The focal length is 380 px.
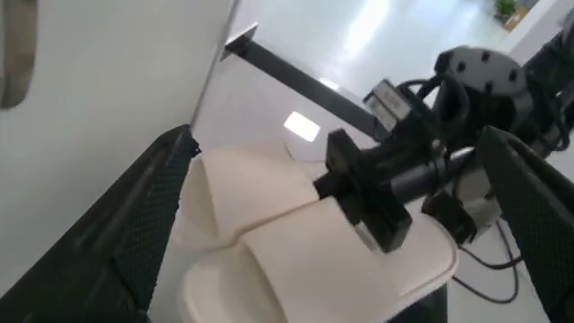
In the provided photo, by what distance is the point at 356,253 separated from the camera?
0.253 meters

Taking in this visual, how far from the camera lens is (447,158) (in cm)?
31.3

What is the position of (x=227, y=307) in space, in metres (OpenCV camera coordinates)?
(-0.037, 0.091, 0.238)

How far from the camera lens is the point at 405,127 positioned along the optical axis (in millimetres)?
308

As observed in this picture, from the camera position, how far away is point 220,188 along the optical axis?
28.7cm

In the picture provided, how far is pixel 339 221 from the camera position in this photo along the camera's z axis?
268 mm

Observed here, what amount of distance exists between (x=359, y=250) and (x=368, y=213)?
0.058m

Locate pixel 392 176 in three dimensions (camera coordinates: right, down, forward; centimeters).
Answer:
(8.5, 1.3, 30.0)

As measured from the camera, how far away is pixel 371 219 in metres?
0.306

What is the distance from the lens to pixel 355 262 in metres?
0.250

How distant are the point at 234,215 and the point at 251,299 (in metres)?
0.061

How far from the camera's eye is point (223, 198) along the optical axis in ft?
0.926

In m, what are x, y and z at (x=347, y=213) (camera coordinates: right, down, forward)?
(0.051, 0.043, 0.311)

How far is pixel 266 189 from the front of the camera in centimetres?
29.1
